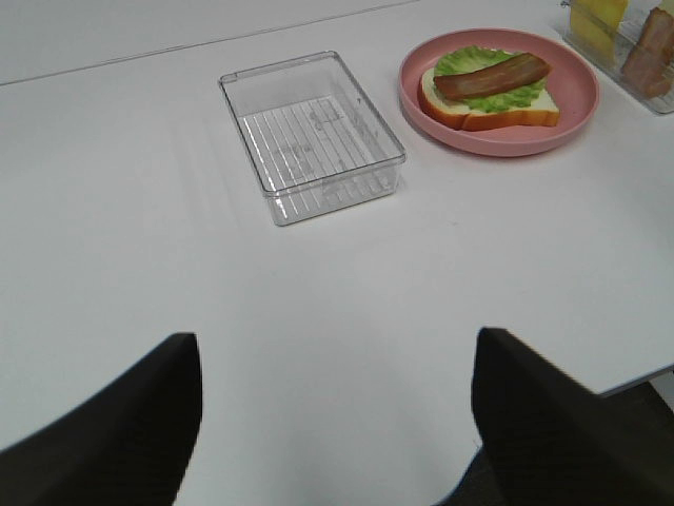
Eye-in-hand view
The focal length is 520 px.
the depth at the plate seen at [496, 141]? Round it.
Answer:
About 50 cm
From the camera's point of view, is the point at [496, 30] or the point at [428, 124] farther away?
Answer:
The point at [496, 30]
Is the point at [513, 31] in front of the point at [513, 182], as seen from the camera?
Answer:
No
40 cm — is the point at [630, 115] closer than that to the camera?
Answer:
No
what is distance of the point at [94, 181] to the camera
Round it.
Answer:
About 52 cm
